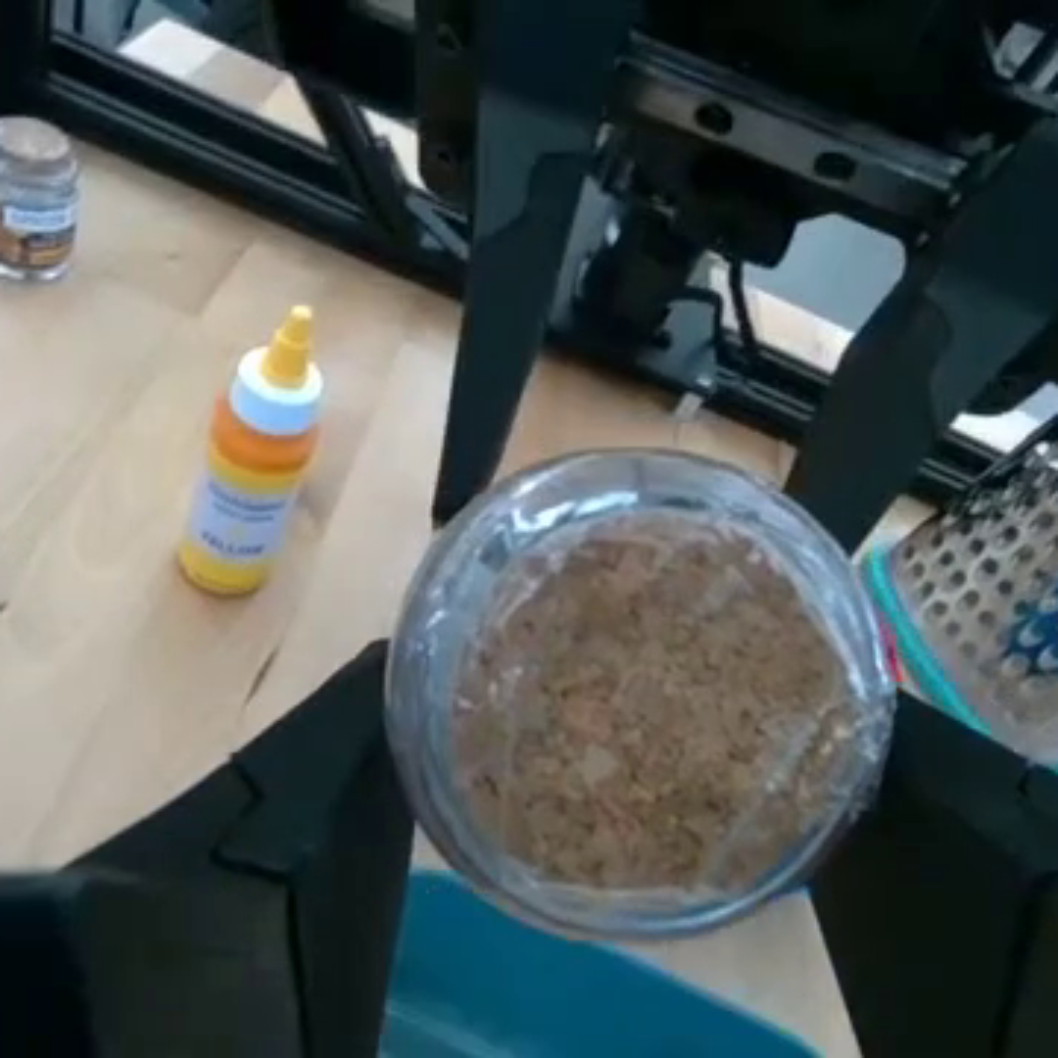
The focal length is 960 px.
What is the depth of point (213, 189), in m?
0.53
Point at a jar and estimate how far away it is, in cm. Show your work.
Location: (27, 157)
Opposite edges: (26, 119), (26, 277)
Size in pixels = 277 - 119 = 158 px
True size ≈ 6.6 cm
Depth = focal length · true size / size in pixels = 960 · 6.6 / 158 = 40.1 cm
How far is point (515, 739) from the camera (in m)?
0.07
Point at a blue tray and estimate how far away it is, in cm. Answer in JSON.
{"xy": [504, 994], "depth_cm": 27.2}
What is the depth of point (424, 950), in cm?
26.7
